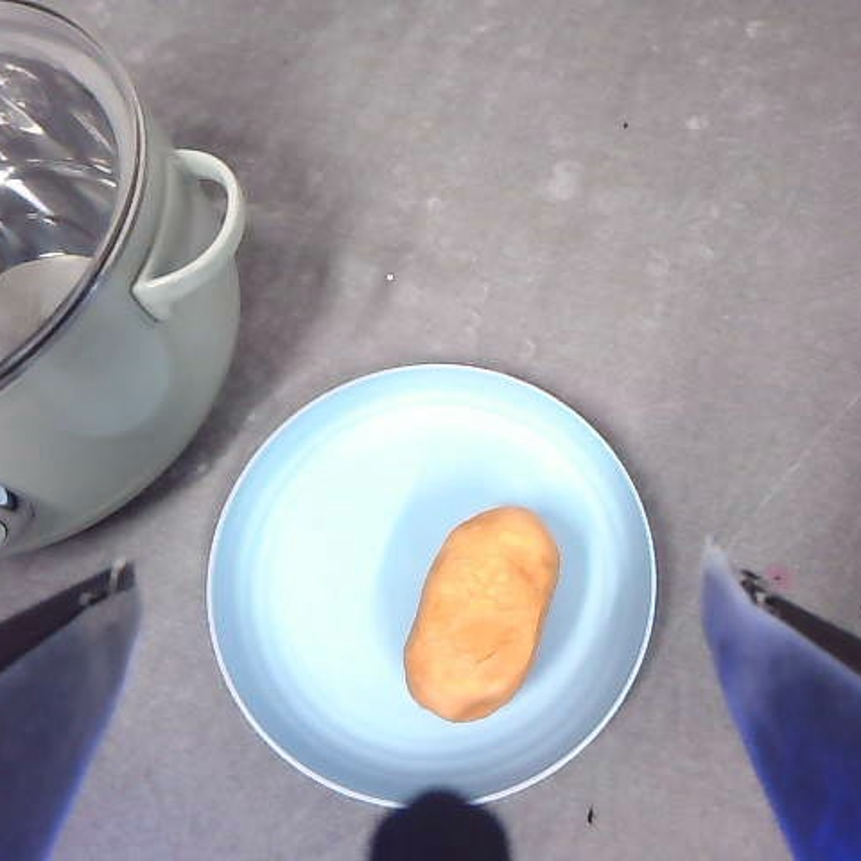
Q: From the camera, how far is the plate (m)? Leave out the unit.
A: 0.388
Q: Would you mind estimating how wide the plate is (m)? Leave out the unit.
A: 0.199
